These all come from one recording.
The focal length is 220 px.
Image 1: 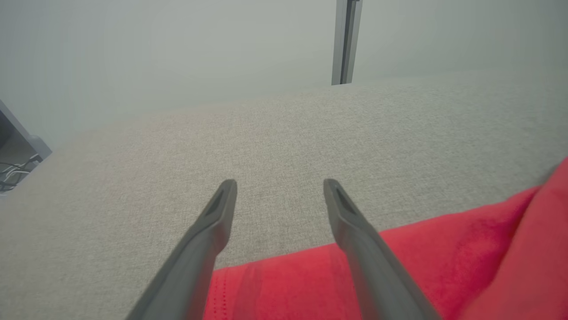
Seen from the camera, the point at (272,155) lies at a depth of 22.8 centimeters.
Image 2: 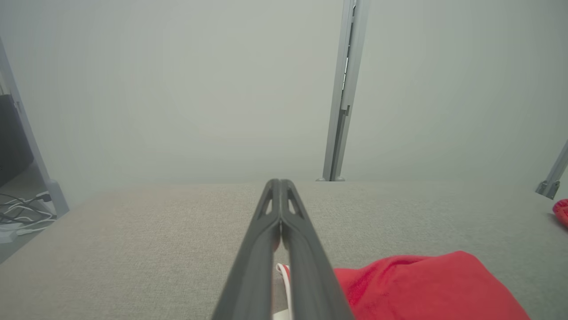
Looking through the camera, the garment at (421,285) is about 19.2 centimeters away.
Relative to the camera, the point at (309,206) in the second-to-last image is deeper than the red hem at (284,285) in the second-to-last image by 5.1 centimeters.
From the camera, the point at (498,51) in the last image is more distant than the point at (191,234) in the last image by 36.7 centimeters.
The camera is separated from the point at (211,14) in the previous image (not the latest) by 52.5 centimeters.
